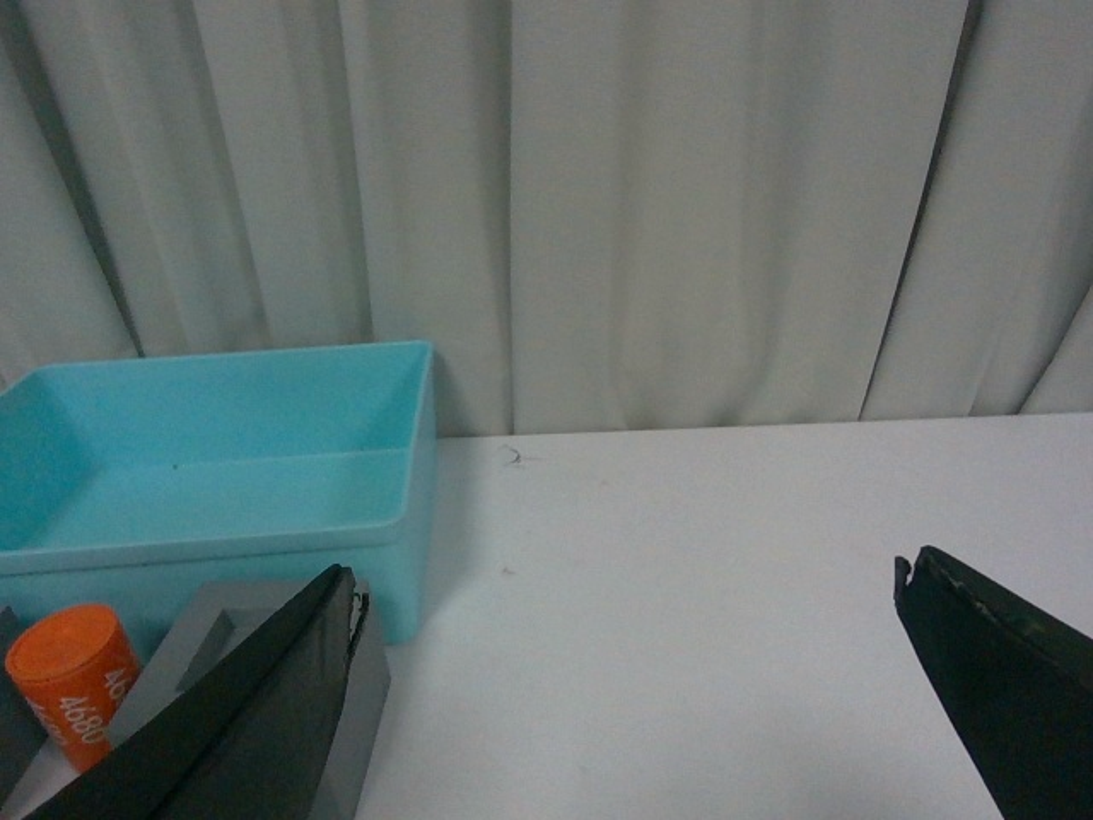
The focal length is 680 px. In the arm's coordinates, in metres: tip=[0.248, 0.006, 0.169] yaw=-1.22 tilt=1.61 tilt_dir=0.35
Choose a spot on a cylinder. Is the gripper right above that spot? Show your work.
Cylinder: pixel (70, 682)
Going straight down, the gripper lands: below the image
Offset right in the image ~ -0.236 m
Offset up in the image ~ 0.142 m
Image right, in the arm's axes = (cos(yaw), sin(yaw)) = (cos(-1.22), sin(-1.22)) = (0.344, -0.939)
Image up, in the arm's axes = (-sin(yaw), cos(yaw)) = (0.939, 0.344)
Move = offset right * image right + offset up * image up = -0.236 * (0.344, -0.939) + 0.142 * (0.939, 0.344) = (0.052, 0.270) m
New position = tip + move = (0.248, 0.006) + (0.052, 0.270) = (0.300, 0.276) m
Length of the move = sqrt(0.052**2 + 0.270**2) = 0.275 m
Lined up (within 0.02 m)? 0.275 >= 0.02, so no
